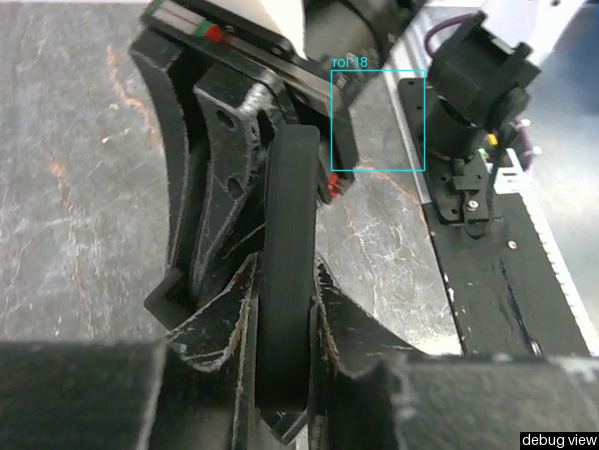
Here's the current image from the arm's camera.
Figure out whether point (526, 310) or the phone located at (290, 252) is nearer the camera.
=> The phone located at (290, 252)
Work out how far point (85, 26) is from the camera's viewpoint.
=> 541 mm
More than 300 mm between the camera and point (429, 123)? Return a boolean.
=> True
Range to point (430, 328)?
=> 401 mm
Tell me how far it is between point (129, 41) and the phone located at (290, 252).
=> 534 mm
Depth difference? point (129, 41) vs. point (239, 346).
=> 454 mm
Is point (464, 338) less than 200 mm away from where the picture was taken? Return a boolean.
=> False
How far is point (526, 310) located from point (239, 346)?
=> 405 mm
